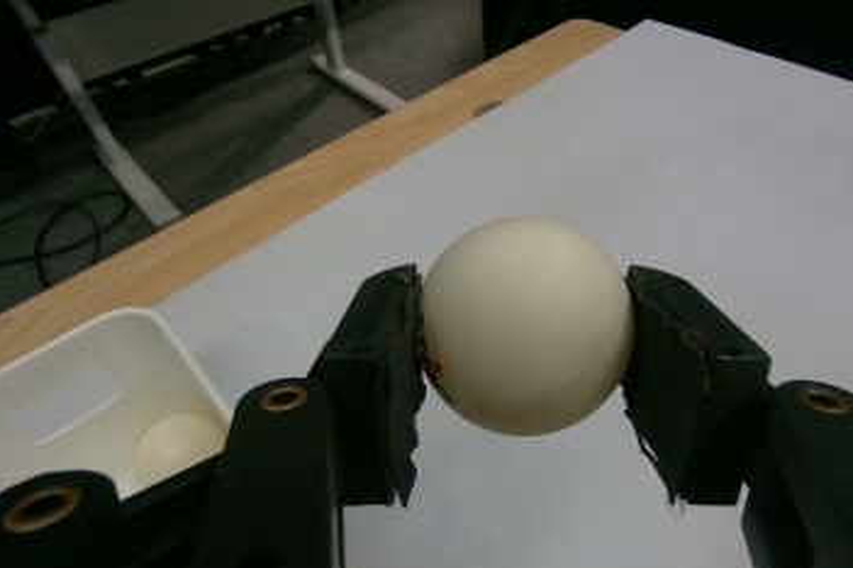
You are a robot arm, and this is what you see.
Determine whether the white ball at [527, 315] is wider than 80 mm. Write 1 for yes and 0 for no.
0
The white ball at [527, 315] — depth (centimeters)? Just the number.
9.0
